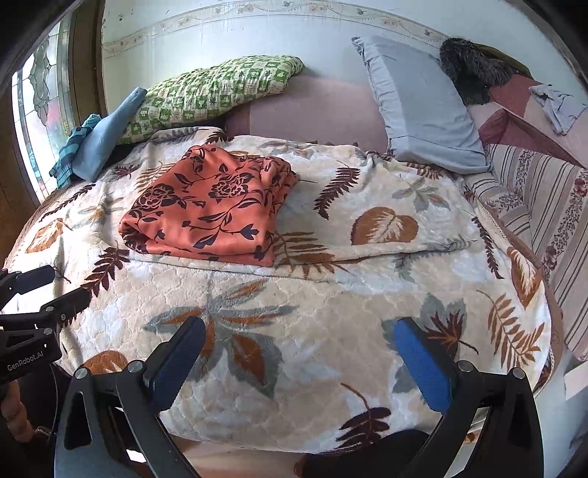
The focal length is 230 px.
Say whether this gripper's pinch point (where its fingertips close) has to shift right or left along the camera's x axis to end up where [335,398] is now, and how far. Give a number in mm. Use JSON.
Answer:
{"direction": "right", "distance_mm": 34}

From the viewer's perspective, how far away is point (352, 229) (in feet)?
1.199

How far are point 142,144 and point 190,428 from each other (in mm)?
740

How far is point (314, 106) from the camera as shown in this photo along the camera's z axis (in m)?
0.596

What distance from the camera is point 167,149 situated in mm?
528

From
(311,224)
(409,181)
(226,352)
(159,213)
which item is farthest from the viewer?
(409,181)

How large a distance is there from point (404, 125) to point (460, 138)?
21.5cm

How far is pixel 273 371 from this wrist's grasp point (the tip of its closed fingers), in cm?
10.3

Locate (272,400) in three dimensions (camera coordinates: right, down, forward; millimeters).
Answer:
(-24, 137, 176)

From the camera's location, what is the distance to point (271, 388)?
0.183m

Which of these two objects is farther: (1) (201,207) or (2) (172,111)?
(2) (172,111)

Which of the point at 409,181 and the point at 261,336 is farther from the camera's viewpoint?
the point at 409,181

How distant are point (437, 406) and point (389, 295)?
213 mm

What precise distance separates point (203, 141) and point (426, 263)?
61.0 cm

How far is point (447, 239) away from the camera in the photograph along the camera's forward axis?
37.6 centimetres

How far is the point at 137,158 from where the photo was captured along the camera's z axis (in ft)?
1.584

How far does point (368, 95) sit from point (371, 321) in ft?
2.288

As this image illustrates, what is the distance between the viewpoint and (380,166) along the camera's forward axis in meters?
0.518

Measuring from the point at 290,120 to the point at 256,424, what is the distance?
28.34 inches

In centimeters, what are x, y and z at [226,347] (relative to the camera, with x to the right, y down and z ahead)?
(-7.1, 9.5, 20.5)

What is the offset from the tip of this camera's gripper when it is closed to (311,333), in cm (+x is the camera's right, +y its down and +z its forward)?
(1.3, 4.7, 9.4)

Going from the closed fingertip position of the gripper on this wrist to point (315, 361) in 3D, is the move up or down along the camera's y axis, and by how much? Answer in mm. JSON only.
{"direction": "down", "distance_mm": 70}

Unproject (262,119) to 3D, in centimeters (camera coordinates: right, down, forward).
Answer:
(-11.1, -41.2, 61.6)

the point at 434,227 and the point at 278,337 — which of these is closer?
the point at 278,337

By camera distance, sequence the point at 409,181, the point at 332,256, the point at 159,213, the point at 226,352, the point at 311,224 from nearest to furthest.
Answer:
the point at 226,352 < the point at 159,213 < the point at 332,256 < the point at 311,224 < the point at 409,181

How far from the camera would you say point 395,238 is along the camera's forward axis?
359mm

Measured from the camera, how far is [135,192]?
38.5cm
